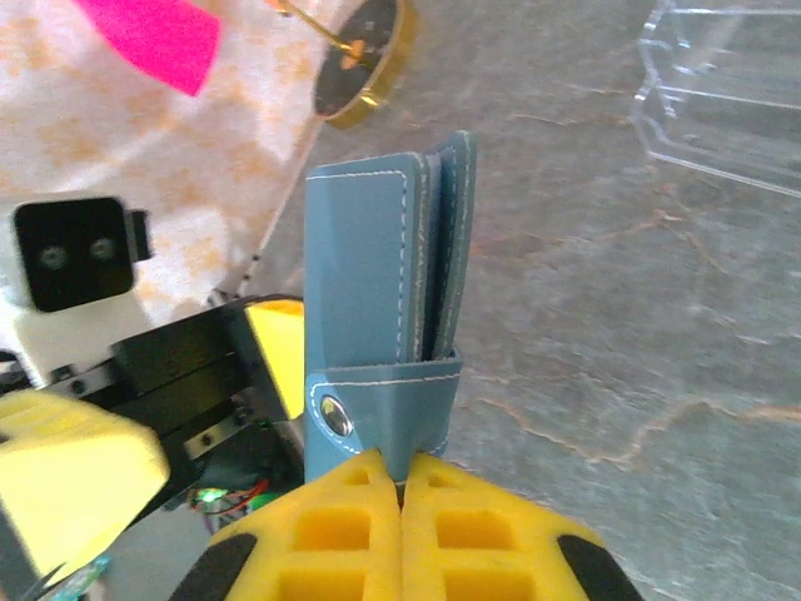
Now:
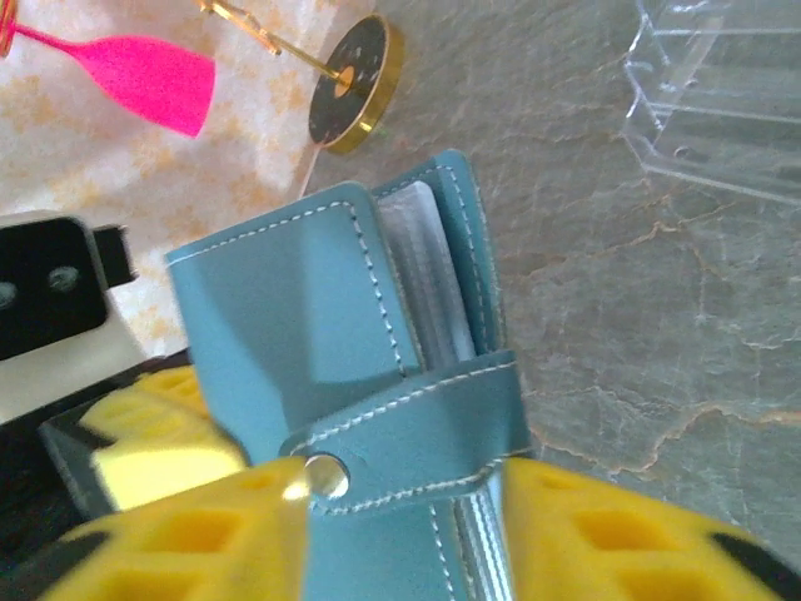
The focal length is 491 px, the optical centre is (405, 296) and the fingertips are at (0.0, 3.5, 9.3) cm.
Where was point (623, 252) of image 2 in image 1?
[622, 239]
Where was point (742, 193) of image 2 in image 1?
[749, 184]
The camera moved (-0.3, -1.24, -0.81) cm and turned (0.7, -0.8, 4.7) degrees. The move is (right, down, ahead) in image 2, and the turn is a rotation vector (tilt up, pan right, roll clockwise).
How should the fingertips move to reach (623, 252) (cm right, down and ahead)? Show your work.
In image 1: (622, 239)
Lens distortion: small
Corrected for the turn = (622, 239) rotated by (-0.7, 0.8, -4.7) degrees = (625, 227)
Disparity in y = 227 − 252 = -25 px
Pixels from centre = 227 − 296 = -69 px
Depth = (focal length × move down − pixels from centre × move ahead) / disparity = (491 × (-1.24) − (-69) × (-0.81)) / (-25) = (-608.84 − 55.89) / (-25) = -664.73 / (-25) = 26.6 cm
Right of the camera = (x − centre x) × depth / focal length = (623 − 405) × 26.6 / 491 = 11.8 cm
Down from the camera = (y − centre y) × depth / focal length = (252 − 296) × 26.6 / 491 = -2.4 cm
Offset = (right, down, depth) − fingertips = (11.8, -2.4, 26.6) − (0.0, 3.5, 9.3) = (11.8, -5.9, 17.3) cm
Would the fingertips close on that exact spot? no
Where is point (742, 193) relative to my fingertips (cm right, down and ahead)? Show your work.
In image 1: (749, 184)
Lens distortion: small
Corrected for the turn = (749, 184) rotated by (-0.7, 0.8, -4.7) degrees = (748, 161)
Disparity in y = 161 − 193 = -32 px
Pixels from centre = 161 − 296 = -135 px
Depth = (focal length × move down − pixels from centre × move ahead) / disparity = (491 × (-1.24) − (-135) × (-0.81)) / (-32) = (-608.84 − 109.35) / (-32) = -718.19 / (-32) = 22.4 cm
Right of the camera ≈ 15.6 cm
Down from the camera ≈ -4.8 cm
Offset = (right, down, depth) − fingertips = (15.6, -4.8, 22.4) − (0.0, 3.5, 9.3) = (15.6, -8.3, 13.1) cm
Would the fingertips close on that exact spot? no
